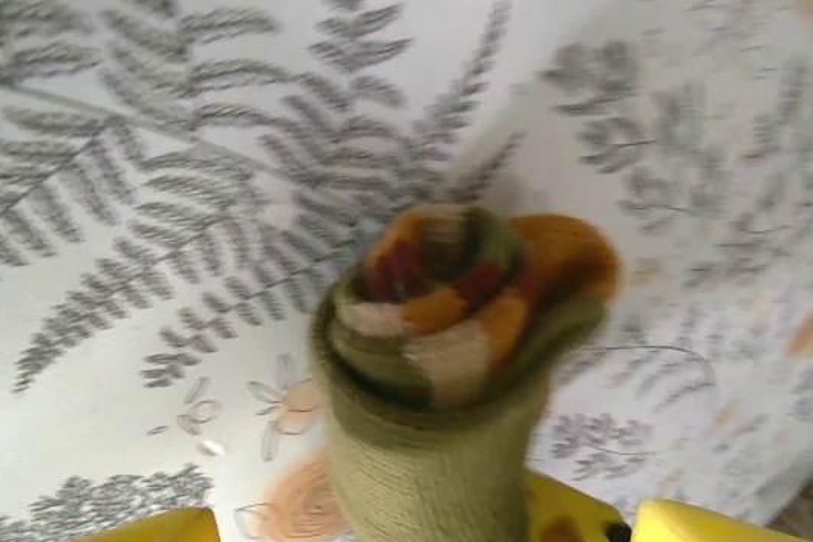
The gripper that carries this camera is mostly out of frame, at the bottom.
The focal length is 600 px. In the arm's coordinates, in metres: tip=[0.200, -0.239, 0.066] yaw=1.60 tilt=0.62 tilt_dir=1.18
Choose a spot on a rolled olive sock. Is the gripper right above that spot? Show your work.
Rolled olive sock: at (447, 408)
Where the gripper would land: (371, 458)
Error right in the image: about 0.013 m
Error up in the image: about 0.010 m
Image right, in the arm's axes = (cos(yaw), sin(yaw)) = (cos(1.60), sin(1.60)) = (-0.029, 1.000)
Image up, in the arm's axes = (-sin(yaw), cos(yaw)) = (-1.000, -0.029)
Move = error right * image right + error up * image up = 0.013 * (-0.029, 1.000) + 0.010 * (-1.000, -0.029) = (-0.010, 0.013) m
New position = tip + move = (0.200, -0.239) + (-0.010, 0.013) = (0.190, -0.226) m
Length of the move = sqrt((-0.010)^2 + 0.013^2) = 0.016 m
Lined up (within 0.02 m)? 0.016 < 0.02, so yes
